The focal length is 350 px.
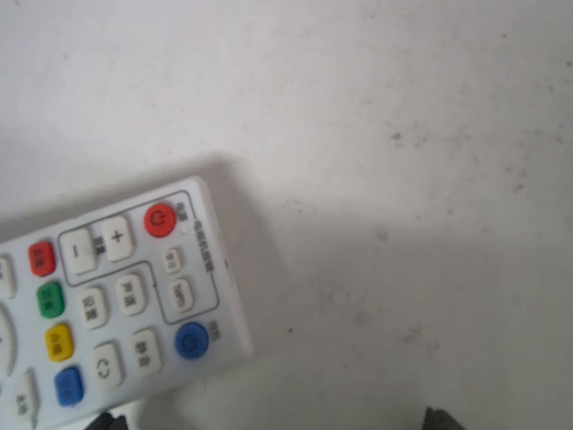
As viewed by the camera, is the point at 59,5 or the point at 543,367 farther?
the point at 59,5

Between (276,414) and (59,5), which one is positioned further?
(59,5)

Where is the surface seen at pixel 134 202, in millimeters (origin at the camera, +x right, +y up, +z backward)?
(-42, 3, -96)

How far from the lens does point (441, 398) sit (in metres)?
0.100

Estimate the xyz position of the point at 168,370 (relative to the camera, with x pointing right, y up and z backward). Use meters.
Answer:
(-0.031, -0.038, -0.090)

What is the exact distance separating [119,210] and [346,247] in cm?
6.6

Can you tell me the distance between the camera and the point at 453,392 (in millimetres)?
100

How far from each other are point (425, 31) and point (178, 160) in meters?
0.088

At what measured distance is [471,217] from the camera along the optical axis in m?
0.107

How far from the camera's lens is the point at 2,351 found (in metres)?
0.089

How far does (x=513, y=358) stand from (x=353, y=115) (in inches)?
3.16

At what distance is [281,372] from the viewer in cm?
10.2

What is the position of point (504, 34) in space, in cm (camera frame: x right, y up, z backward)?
(6.9, 5.3, -11.6)

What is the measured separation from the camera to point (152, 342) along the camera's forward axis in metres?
0.090

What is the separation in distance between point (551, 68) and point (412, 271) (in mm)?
74

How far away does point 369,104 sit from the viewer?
0.371 feet

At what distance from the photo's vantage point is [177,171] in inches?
4.36

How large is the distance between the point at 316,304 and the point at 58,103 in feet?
0.341

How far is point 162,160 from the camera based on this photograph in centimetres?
11.1

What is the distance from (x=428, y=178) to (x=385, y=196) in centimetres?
1.4

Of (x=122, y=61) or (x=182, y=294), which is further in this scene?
(x=122, y=61)
